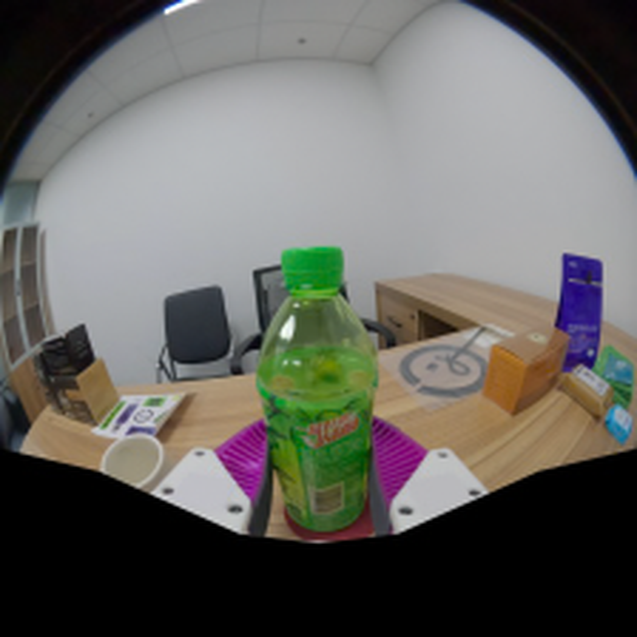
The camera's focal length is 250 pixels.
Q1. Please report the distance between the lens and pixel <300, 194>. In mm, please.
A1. About 1424 mm

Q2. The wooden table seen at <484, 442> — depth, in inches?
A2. About 7.7 in

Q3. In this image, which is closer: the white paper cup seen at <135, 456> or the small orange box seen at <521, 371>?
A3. The white paper cup

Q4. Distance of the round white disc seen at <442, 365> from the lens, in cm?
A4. About 37.4 cm

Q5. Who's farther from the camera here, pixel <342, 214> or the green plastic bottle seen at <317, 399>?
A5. Pixel <342, 214>

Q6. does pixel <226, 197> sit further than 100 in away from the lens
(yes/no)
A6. No

